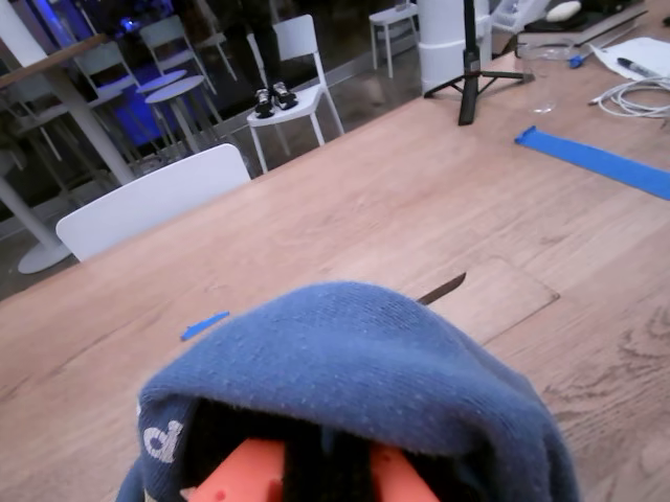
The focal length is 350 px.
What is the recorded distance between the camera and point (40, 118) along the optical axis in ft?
9.995

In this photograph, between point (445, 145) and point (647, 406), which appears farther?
point (445, 145)

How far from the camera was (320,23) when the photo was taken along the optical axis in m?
3.608

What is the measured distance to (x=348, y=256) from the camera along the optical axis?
1.711 ft

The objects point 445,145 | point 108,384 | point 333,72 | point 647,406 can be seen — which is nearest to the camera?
point 647,406

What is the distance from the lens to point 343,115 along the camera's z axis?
320.3cm

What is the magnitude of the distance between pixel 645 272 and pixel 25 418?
755 mm

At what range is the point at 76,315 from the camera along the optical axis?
622mm

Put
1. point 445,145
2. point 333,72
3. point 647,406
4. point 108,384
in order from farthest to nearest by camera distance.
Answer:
point 333,72 > point 445,145 > point 108,384 > point 647,406

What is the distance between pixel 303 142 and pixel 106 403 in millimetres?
2678

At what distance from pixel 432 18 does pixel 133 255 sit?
8.633 feet

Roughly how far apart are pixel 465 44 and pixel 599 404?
71.4 centimetres

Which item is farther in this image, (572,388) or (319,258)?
(319,258)

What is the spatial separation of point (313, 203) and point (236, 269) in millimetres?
196

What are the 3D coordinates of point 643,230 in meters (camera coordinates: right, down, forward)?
(0.382, -0.022, 0.397)

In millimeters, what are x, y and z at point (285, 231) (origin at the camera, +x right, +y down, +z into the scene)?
(-36, -33, 624)

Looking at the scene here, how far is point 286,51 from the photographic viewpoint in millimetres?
2220

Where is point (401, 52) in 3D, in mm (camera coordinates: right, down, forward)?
(1102, -2273, 4099)

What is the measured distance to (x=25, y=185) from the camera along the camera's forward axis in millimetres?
3202

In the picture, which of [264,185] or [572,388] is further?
[264,185]

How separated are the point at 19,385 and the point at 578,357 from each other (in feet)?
2.332

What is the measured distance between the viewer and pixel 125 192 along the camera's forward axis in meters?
0.758

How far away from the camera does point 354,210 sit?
605 millimetres
